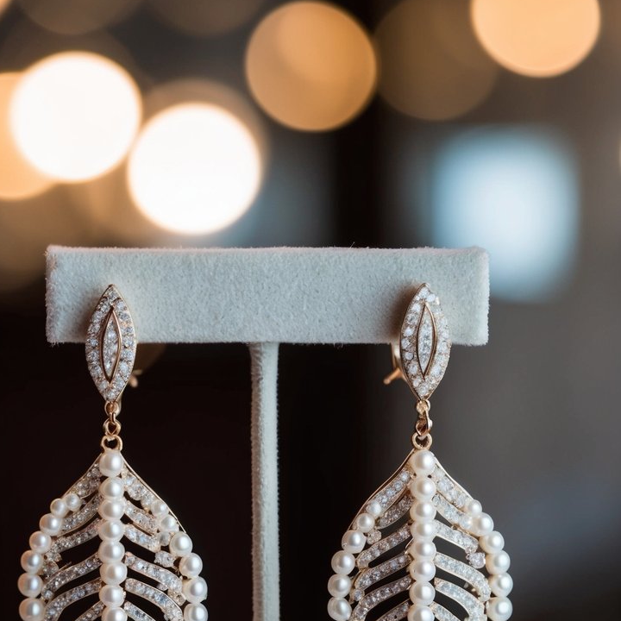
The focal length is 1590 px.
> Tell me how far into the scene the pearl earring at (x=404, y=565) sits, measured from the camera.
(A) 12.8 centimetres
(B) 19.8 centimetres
B
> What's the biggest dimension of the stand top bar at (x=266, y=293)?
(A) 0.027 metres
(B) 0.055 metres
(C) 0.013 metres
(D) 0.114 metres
B
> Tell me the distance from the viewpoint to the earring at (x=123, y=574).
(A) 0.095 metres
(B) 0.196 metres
B
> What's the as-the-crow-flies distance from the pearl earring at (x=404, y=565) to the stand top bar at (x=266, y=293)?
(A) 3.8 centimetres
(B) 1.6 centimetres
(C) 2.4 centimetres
A
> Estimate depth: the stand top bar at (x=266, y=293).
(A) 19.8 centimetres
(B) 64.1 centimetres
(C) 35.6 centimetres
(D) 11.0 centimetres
A
